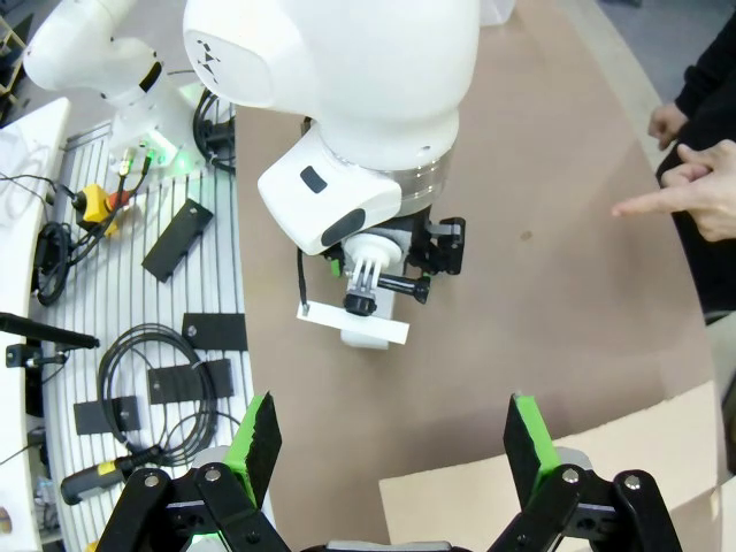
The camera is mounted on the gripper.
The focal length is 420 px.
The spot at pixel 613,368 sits 437 mm from the camera.
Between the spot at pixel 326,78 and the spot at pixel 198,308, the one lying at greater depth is the spot at pixel 198,308.
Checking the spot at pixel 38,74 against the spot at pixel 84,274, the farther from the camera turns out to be the spot at pixel 84,274.
